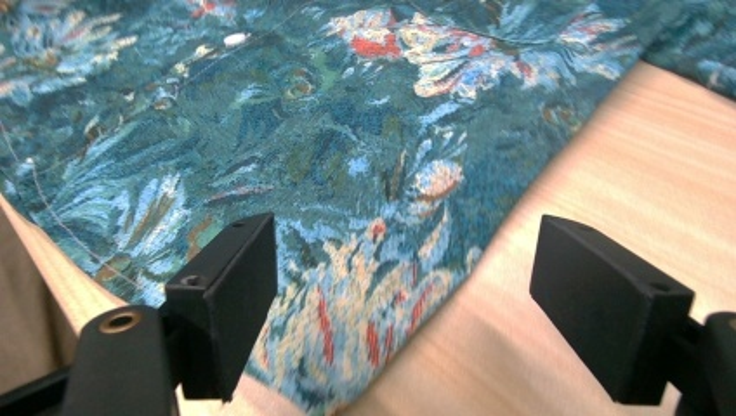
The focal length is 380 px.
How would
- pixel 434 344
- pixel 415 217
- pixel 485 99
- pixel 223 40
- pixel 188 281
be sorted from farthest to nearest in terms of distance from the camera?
pixel 223 40 > pixel 485 99 > pixel 415 217 > pixel 434 344 > pixel 188 281

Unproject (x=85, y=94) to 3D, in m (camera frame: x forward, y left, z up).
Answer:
(0.206, 0.155, 0.062)

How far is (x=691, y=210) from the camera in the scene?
0.13m

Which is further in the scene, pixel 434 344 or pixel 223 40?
pixel 223 40

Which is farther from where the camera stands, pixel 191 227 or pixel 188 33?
pixel 188 33

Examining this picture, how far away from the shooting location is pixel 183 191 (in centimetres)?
15.8

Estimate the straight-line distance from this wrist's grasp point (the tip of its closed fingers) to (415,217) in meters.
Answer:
0.03

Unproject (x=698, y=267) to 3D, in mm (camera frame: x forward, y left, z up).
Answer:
(117, -104, -19)

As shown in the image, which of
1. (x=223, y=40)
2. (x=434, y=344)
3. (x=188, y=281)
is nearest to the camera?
(x=188, y=281)

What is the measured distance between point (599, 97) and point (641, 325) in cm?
12.2

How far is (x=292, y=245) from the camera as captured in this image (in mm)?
138

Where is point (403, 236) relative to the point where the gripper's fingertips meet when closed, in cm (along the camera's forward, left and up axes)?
(2.1, -0.4, -0.4)

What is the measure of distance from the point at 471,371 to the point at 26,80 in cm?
28.5

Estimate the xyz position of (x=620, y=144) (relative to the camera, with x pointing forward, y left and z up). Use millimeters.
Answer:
(148, -100, 25)

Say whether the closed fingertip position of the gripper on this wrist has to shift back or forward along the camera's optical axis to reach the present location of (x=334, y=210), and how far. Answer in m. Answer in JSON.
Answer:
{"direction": "forward", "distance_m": 0.031}

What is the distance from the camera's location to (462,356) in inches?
4.36

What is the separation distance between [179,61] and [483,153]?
0.18m

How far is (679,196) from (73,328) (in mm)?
216

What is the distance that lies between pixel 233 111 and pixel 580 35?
173 millimetres

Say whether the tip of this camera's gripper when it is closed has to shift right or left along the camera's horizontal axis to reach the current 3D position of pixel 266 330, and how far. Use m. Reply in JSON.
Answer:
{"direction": "left", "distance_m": 0.041}

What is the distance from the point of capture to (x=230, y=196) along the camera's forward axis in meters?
0.15

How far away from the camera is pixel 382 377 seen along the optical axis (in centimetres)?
11.1

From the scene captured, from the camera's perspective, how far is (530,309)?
116 millimetres

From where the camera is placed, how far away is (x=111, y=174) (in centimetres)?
16.8

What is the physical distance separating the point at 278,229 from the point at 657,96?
0.549 feet

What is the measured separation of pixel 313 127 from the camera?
0.17 metres
